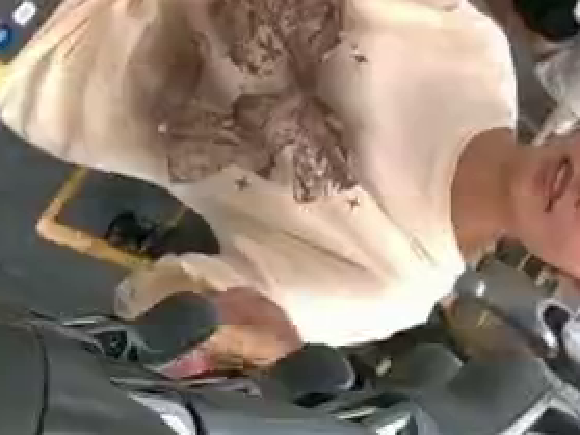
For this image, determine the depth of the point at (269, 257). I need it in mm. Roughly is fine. The point at (269, 257) has a depth from the camera of 958 mm.
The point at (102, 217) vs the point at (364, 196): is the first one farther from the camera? Yep.
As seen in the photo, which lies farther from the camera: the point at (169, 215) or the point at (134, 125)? Between the point at (169, 215) and the point at (134, 125), the more distant from the lens is the point at (169, 215).
